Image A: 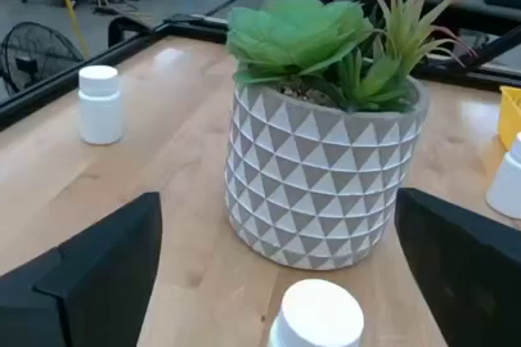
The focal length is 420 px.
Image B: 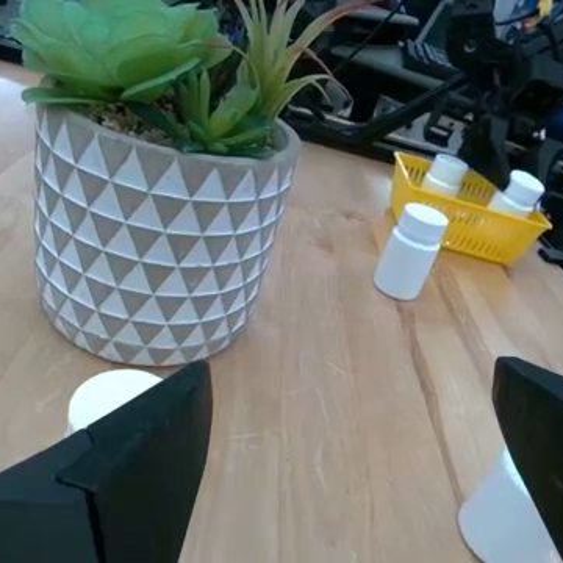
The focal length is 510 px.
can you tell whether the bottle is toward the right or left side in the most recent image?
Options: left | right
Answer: right
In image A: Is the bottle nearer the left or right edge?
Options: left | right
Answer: left
